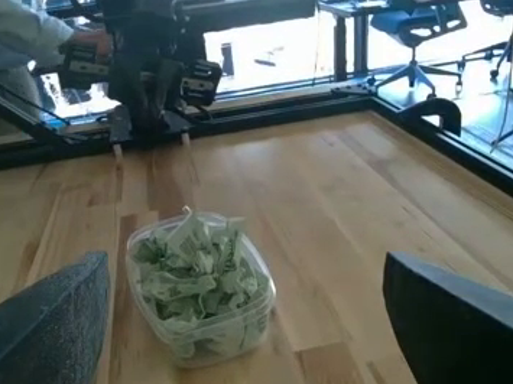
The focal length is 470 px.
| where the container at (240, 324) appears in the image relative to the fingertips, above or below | below |
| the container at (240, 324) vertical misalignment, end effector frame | 14.0 cm down |
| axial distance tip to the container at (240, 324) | 16.7 cm |
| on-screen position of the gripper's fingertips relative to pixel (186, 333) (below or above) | above |
